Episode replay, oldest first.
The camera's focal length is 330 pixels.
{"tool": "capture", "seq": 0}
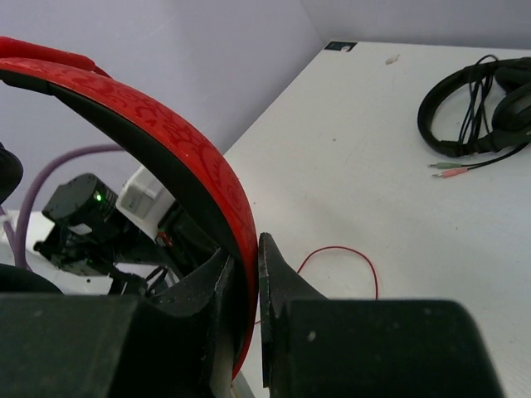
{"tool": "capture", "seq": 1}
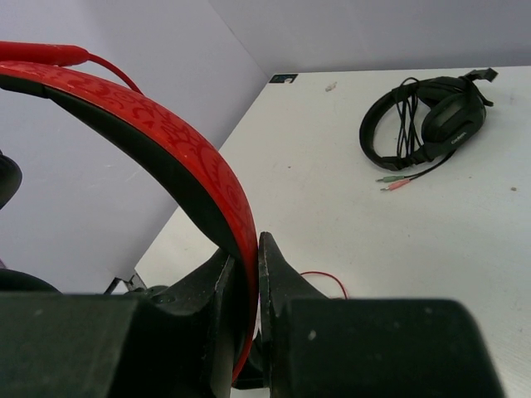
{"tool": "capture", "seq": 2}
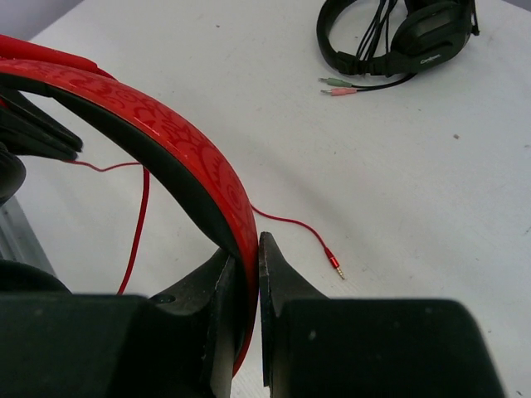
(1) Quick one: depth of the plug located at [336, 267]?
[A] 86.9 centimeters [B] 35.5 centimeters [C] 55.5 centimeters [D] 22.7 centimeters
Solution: B
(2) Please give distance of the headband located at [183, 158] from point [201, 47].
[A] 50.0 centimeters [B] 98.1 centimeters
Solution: A
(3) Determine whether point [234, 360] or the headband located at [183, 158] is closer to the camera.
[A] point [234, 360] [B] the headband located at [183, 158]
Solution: B
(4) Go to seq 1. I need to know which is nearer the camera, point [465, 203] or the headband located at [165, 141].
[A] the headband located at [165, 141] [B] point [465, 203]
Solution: A
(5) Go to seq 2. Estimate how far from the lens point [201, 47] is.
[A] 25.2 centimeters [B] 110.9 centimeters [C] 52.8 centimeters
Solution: C
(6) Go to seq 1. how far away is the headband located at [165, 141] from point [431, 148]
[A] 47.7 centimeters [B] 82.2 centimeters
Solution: A
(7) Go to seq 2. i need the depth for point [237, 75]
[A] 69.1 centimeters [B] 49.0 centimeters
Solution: B
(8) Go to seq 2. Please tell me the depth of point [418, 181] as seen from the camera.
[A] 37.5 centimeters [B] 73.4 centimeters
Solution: A
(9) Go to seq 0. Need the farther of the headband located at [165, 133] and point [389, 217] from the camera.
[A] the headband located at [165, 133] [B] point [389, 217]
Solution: B
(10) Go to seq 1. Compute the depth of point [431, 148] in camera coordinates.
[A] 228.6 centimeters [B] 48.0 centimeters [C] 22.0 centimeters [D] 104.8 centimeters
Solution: B
